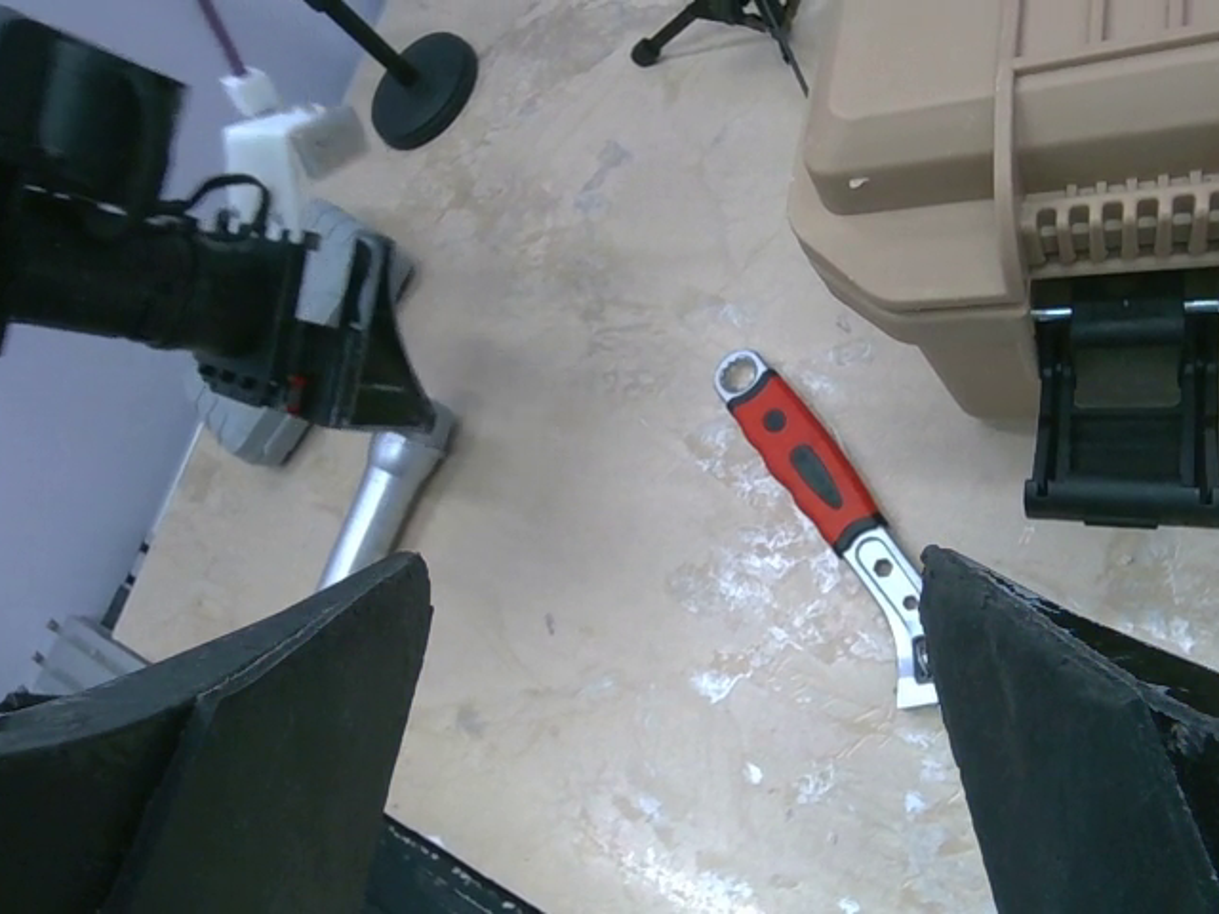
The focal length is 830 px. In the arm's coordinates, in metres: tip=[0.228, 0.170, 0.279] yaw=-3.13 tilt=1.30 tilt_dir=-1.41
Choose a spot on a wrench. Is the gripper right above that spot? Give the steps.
Wrench: pixel (804, 457)
Going straight down, the gripper lands at: (961, 763)
Offset right in the picture ≈ -0.050 m
Offset up in the picture ≈ 0.148 m
Picture right, in the arm's axes = (cos(yaw), sin(yaw)) = (cos(-3.13), sin(-3.13)) = (-1.000, -0.012)
Picture up, in the arm's axes = (-sin(yaw), cos(yaw)) = (0.012, -1.000)
Move = offset right × picture right + offset up × picture up = -0.050 × (-1.000, -0.012) + 0.148 × (0.012, -1.000) = (0.052, -0.147) m
Goal = tip + move = (0.228, 0.170) + (0.052, -0.147) = (0.280, 0.023) m
Distance to move = √(0.052² + (-0.147)²) = 0.156 m
Lined up (within 0.02 m)? 0.156 ≥ 0.02, so no
